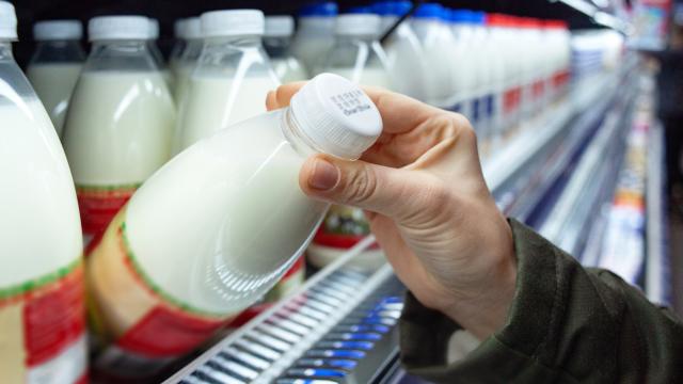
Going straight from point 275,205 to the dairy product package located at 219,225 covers 2.9 centimetres.
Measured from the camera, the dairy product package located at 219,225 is 45.5 centimetres away.
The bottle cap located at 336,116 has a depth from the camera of 43.5 centimetres.
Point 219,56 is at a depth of 54.9 centimetres.
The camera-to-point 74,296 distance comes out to 42.8 centimetres.
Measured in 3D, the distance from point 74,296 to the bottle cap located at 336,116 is 14.0 centimetres.
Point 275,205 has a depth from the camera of 46.6 centimetres.
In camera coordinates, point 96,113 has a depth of 51.3 centimetres.
